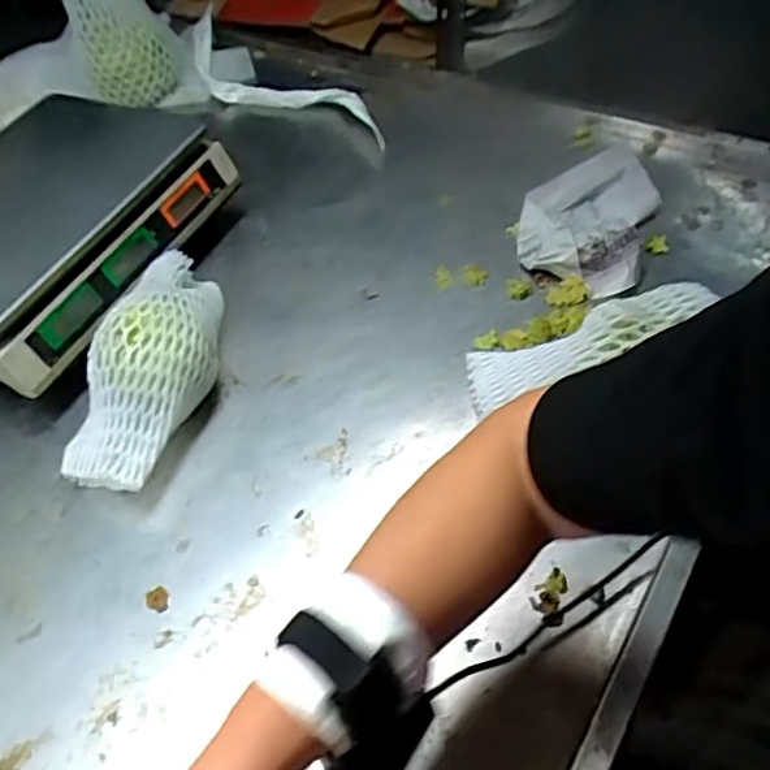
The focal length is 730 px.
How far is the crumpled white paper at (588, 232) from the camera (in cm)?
74.6
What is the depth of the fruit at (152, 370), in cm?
64.2
